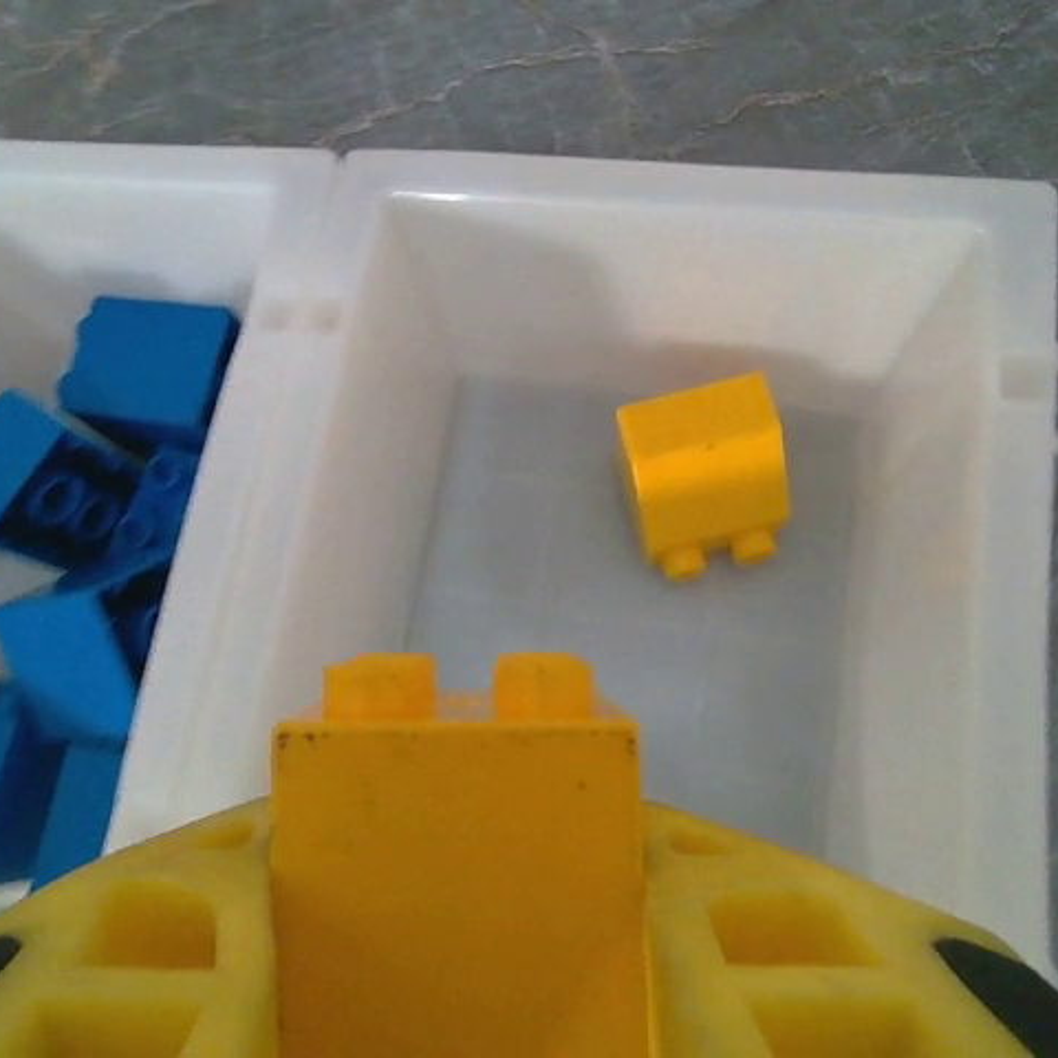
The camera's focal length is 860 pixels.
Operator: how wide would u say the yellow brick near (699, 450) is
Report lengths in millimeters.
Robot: Roughly 33 mm
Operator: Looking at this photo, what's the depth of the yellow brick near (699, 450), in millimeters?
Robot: Roughly 179 mm
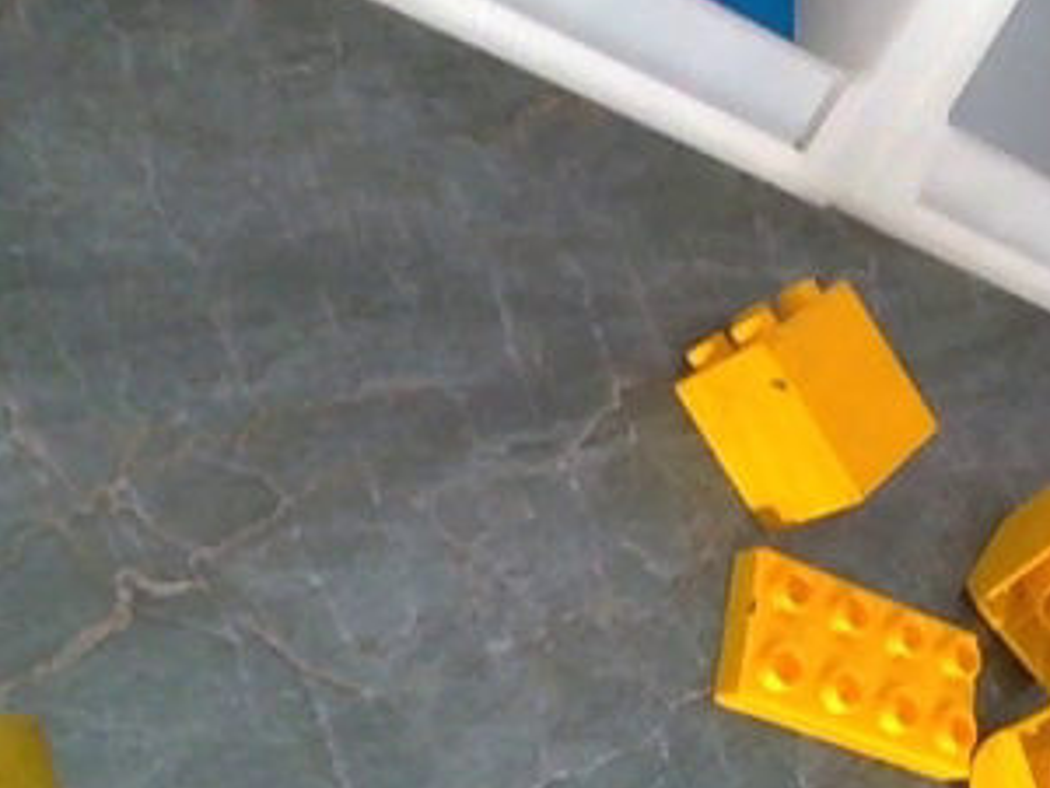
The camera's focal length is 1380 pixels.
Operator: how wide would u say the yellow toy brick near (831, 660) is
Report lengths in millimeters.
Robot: Roughly 33 mm
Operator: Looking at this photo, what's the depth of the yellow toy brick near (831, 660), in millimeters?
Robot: Roughly 287 mm
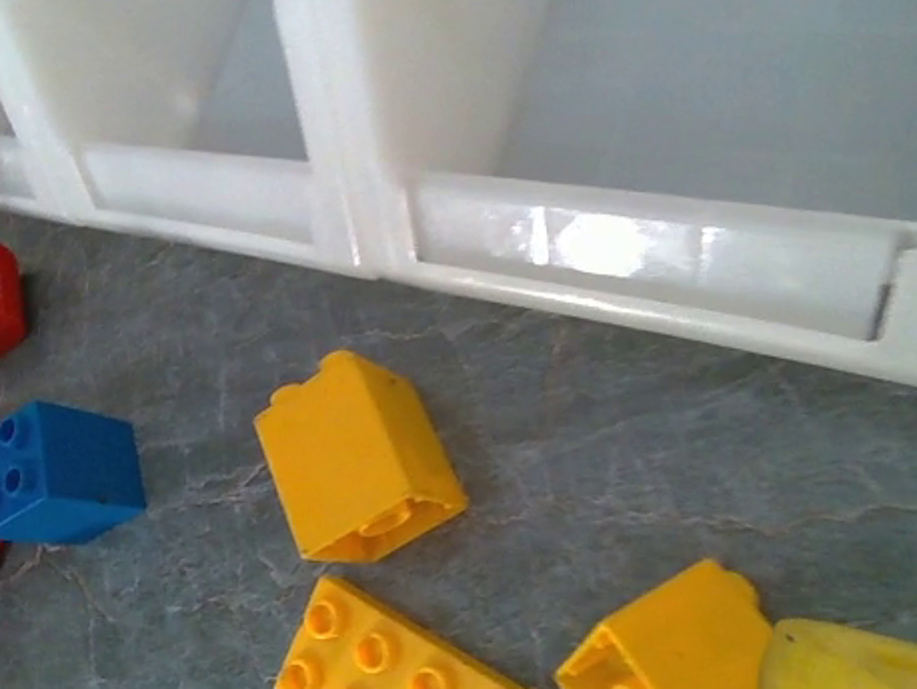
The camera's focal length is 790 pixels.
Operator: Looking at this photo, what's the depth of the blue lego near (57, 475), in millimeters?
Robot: Roughly 228 mm
